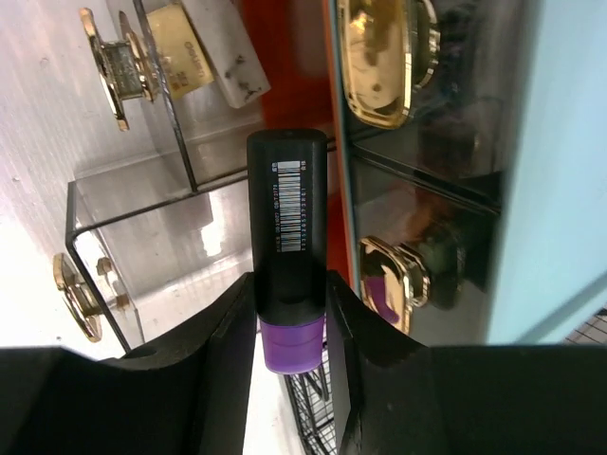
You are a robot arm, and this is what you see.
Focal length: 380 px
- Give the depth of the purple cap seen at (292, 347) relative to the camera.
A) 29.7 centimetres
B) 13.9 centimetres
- B
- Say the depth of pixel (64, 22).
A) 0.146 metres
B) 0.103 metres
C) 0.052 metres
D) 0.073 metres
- A
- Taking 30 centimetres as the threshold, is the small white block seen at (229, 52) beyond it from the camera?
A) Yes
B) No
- B
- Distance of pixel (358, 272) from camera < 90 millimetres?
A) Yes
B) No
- B
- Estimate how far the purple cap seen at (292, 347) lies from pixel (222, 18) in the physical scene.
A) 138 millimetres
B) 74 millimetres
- A
